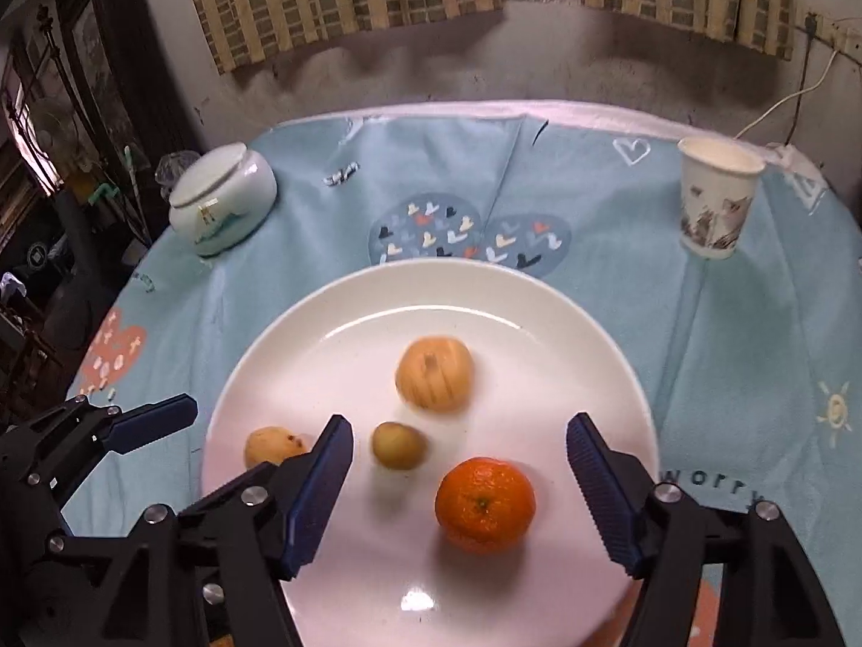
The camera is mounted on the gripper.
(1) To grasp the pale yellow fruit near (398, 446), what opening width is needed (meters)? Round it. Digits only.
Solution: 0.03
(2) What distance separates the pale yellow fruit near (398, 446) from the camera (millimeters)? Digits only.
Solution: 177
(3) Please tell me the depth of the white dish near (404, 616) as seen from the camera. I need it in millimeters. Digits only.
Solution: 143
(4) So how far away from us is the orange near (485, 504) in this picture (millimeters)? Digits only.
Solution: 141
